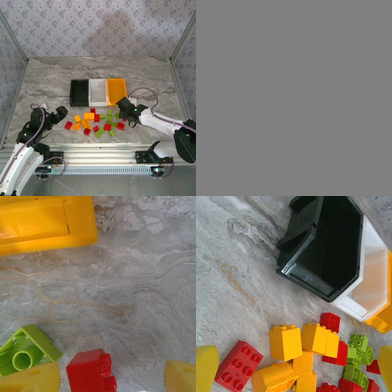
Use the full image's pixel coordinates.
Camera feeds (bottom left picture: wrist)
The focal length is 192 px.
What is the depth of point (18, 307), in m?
0.144
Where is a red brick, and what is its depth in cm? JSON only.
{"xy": [91, 381], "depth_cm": 11.1}
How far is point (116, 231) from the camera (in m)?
0.143
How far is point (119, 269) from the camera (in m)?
0.142
